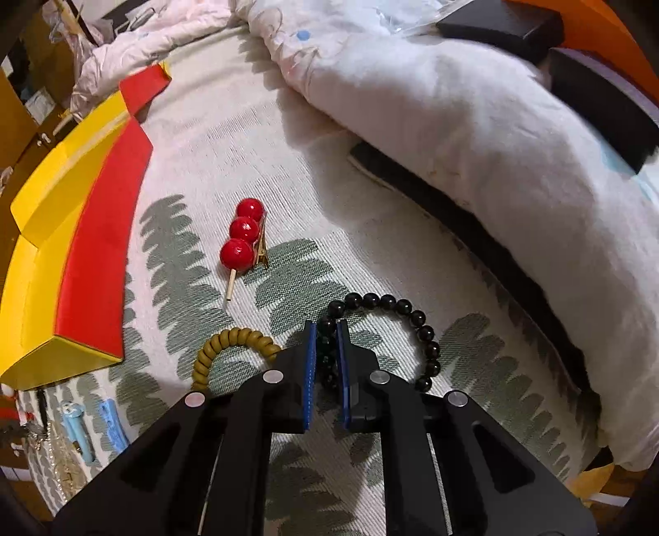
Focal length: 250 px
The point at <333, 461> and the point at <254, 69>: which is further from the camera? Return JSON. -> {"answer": "point at <254, 69>"}
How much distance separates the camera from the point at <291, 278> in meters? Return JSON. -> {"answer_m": 0.144}
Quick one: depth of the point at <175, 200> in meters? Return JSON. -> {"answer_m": 0.179}
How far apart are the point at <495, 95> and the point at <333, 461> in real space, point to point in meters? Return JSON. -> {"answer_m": 0.189}
